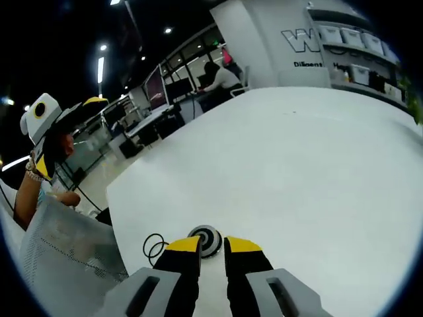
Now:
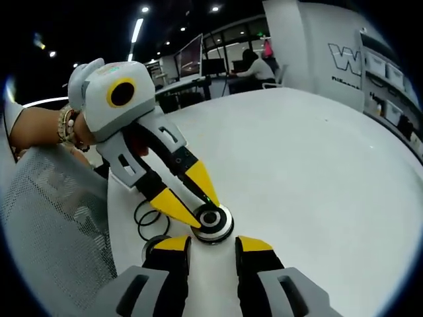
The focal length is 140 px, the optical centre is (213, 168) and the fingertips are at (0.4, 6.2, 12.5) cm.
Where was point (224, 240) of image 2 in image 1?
[215, 254]
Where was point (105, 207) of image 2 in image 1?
[116, 249]
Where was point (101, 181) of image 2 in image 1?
[106, 228]
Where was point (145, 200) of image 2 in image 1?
[150, 235]
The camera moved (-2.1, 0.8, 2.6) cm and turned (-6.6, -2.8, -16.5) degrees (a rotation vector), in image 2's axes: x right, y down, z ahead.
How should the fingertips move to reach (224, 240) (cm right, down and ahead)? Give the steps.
Match in image 1: (215, 254)
Lens distortion: too large to triangulate
Depth ≈ 12.5 cm
Right of the camera ≈ 1.1 cm
Down from the camera ≈ 7.2 cm
Offset = (right, down, depth) − fingertips = (1.1, 7.2, 12.5) − (0.4, 6.2, 12.5) = (0.7, 1.0, 0.0) cm
Between the fingers? maybe
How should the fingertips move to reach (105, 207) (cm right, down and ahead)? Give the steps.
Match in image 1: (116, 249)
Lens distortion: too large to triangulate
Depth ≈ 20.6 cm
Right of the camera ≈ -21.2 cm
Down from the camera ≈ 7.6 cm
Offset = (right, down, depth) − fingertips = (-21.2, 7.6, 20.6) − (0.4, 6.2, 12.5) = (-21.6, 1.4, 8.1) cm
Between the fingers? no
